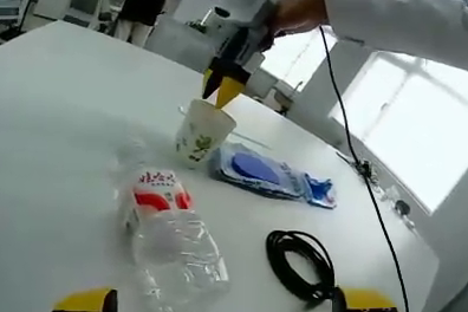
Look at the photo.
When painting this scene from back to front, would the paper cup be painted after the plastic bottle located at (182, 273)?
No
To make 'the plastic bottle located at (182, 273) is ___ the camera than the paper cup' true, which would you put in the blank, closer to or farther from?
Closer to
